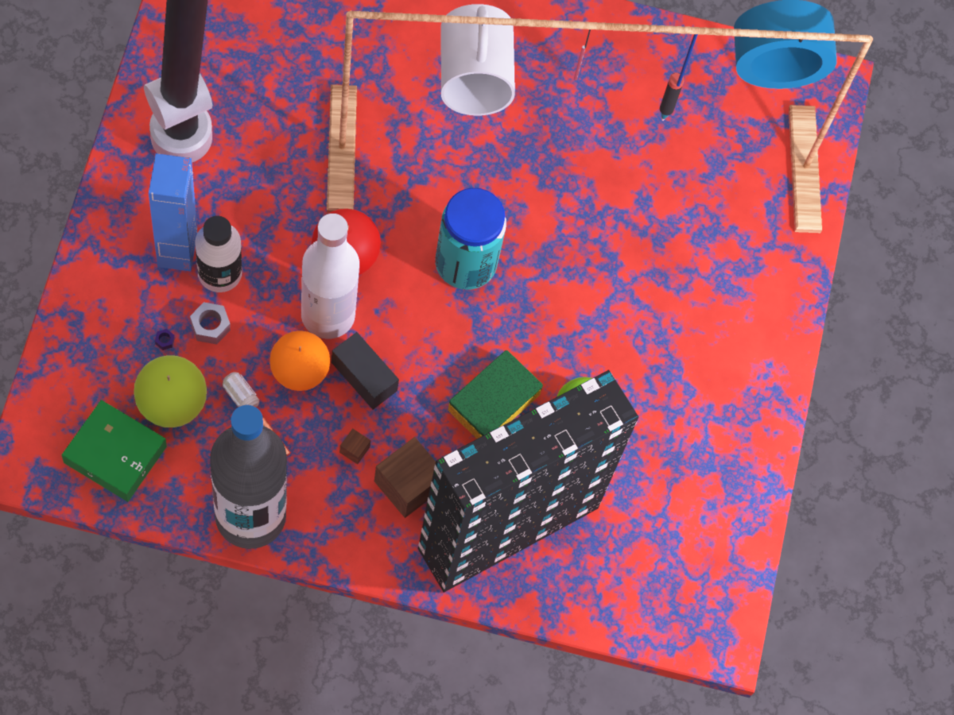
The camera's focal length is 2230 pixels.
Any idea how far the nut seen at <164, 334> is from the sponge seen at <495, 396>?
0.37m.

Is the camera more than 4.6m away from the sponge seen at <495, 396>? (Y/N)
N.

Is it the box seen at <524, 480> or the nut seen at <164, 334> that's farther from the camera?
The nut.

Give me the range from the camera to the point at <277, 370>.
2.40m.

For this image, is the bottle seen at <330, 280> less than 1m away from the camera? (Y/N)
N.

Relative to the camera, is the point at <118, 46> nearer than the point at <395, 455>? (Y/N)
N.

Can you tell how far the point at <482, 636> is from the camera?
3.24m.

